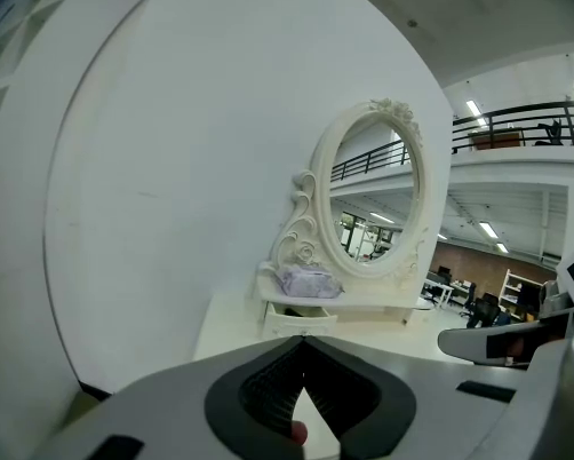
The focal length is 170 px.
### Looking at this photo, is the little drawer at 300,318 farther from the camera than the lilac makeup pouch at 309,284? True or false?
False.

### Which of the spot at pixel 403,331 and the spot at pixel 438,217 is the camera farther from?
The spot at pixel 438,217 lies farther out.

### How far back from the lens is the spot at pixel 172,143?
About 423 mm.

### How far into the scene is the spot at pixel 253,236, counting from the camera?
508 mm from the camera.

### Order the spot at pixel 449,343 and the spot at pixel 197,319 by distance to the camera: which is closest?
Looks like the spot at pixel 449,343.

